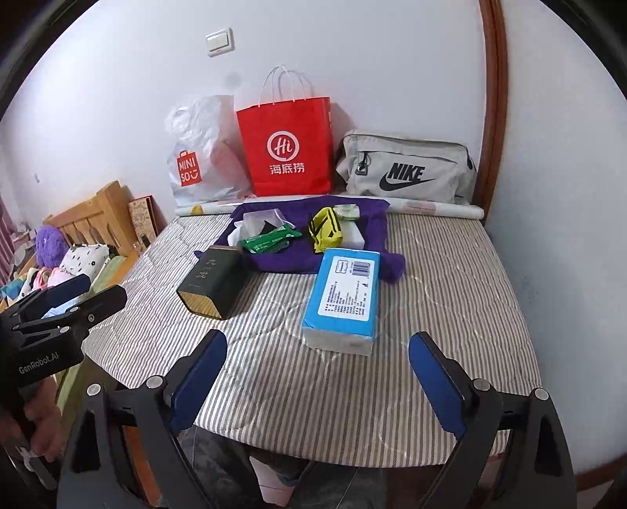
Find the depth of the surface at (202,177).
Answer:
roughly 579 mm
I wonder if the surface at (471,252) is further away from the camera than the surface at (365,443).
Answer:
yes
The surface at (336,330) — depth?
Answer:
roughly 281 mm
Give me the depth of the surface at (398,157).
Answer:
roughly 528 mm
